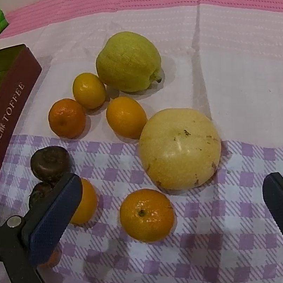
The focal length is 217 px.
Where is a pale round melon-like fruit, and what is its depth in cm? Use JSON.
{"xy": [179, 148], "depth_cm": 13.2}
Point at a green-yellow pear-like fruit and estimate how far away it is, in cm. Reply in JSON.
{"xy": [128, 61], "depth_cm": 18.2}
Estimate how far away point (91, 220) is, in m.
0.155
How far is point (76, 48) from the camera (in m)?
0.285
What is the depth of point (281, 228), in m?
0.081
